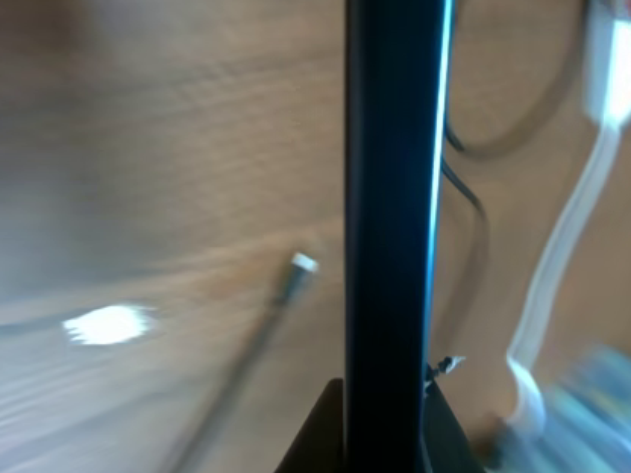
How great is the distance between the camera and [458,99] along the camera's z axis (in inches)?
12.35

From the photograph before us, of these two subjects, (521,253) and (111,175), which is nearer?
(111,175)

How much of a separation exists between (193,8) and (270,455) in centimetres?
28.1

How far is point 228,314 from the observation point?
0.268 meters

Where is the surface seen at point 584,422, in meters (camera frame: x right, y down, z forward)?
(0.573, 0.396, 0.999)

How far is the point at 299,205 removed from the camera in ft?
0.879

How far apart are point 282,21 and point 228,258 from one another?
0.377ft

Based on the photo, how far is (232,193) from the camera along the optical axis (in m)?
0.239

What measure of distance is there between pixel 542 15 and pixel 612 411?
35.98 inches

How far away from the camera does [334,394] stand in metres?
0.086

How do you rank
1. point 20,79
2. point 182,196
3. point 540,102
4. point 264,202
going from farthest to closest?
point 540,102, point 264,202, point 182,196, point 20,79

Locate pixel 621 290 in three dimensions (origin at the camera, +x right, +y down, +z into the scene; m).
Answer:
(0.506, 0.090, 0.771)

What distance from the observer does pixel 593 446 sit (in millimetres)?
997

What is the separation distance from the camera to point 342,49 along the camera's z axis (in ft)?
0.797

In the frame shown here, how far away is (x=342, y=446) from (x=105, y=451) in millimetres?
228

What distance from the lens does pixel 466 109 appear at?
1.063 ft

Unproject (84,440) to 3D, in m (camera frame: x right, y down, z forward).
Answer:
(-0.109, 0.096, 0.244)

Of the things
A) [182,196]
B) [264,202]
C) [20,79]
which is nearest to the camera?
[20,79]

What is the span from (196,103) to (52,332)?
0.111m

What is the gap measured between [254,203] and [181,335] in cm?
7.5

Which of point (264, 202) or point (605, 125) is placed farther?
point (605, 125)

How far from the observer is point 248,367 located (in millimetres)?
293

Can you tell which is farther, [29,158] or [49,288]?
[49,288]
